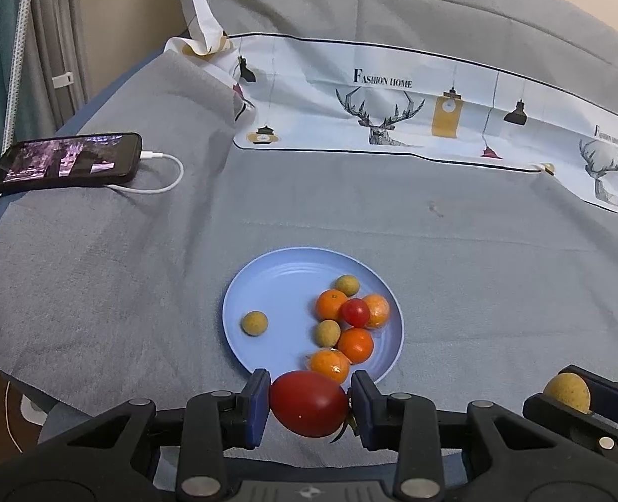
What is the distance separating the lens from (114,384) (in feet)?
0.79

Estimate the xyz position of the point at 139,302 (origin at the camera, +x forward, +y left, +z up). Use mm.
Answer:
(302, 149, -42)

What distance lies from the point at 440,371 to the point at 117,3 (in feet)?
3.54

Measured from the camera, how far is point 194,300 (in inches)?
15.33

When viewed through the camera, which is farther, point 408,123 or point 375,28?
point 408,123

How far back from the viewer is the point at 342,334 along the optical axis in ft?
1.25

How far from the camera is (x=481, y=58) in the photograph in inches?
25.57

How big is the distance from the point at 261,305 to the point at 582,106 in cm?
85.4

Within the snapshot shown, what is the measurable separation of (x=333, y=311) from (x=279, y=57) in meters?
0.52

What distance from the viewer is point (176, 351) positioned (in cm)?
31.8

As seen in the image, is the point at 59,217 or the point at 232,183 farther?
the point at 232,183

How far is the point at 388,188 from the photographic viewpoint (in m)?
0.62

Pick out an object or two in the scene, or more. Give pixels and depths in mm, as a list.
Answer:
- grey cloth (498,279): 501 mm
- blue plate (273,279): 438 mm
- small red tomato (354,312): 378 mm

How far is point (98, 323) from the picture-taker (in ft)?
0.81

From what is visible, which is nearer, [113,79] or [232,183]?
[232,183]

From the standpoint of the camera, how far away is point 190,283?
0.40 meters

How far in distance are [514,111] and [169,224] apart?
747 millimetres

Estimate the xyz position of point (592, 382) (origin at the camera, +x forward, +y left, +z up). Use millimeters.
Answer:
(134, -137, -59)
